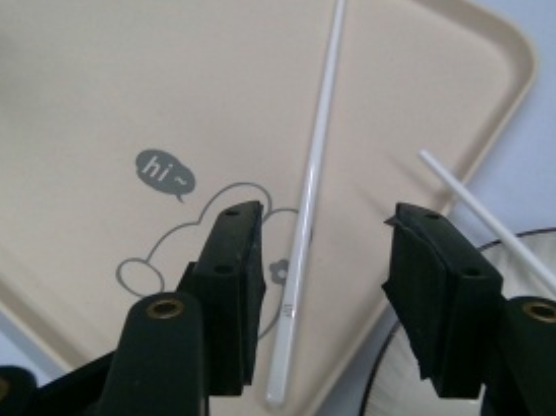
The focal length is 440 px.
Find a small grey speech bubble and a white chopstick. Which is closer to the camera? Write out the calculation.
Small grey speech bubble: at (163, 173), depth ≈ 20.4 cm
White chopstick: at (554, 283), depth ≈ 17.4 cm
Depths: 17.4 < 20.4
Answer: white chopstick
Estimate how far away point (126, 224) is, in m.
0.192
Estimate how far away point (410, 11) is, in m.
0.253
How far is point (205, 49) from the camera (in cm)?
23.6
